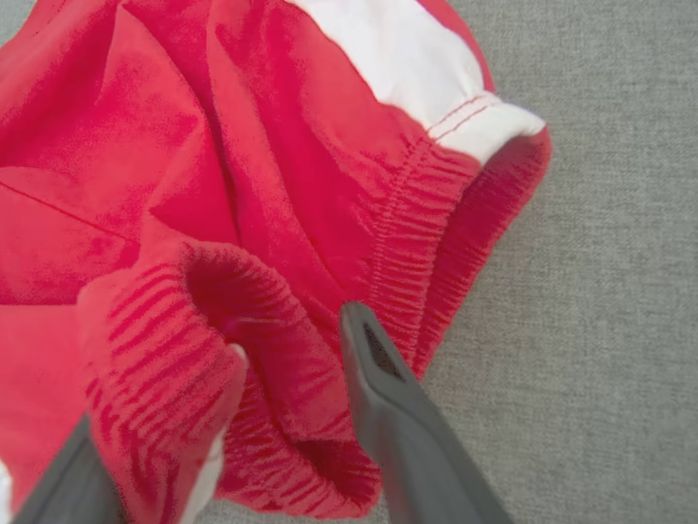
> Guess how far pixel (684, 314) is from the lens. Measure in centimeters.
13.1 cm
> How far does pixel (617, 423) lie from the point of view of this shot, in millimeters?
126 mm
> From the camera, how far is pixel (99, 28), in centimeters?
17.1 cm
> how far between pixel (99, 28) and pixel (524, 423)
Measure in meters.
0.197 m
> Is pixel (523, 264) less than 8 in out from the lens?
yes
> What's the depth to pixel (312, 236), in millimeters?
137 mm
